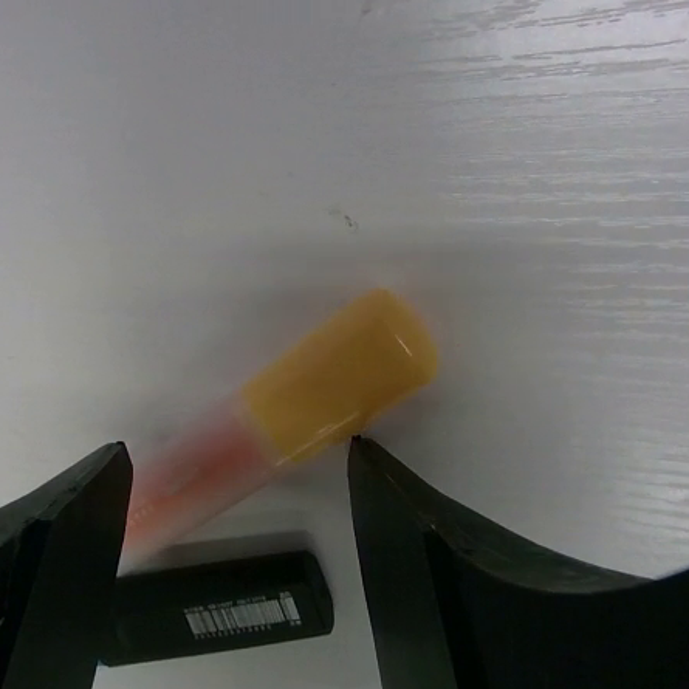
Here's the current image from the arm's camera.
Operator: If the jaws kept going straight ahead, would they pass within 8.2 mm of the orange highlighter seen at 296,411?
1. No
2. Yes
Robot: 1
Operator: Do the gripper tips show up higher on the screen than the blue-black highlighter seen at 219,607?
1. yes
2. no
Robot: 1
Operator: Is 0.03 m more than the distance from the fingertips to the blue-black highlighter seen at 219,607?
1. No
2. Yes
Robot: 1
